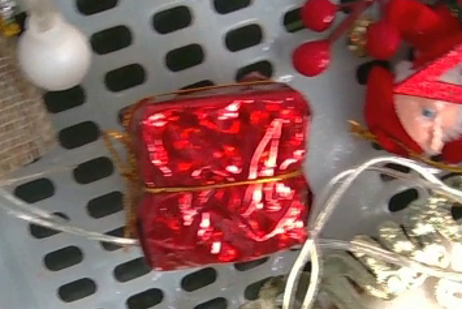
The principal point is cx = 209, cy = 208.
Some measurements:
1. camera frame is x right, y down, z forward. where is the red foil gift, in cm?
[0.2, -1.1, 9.8]
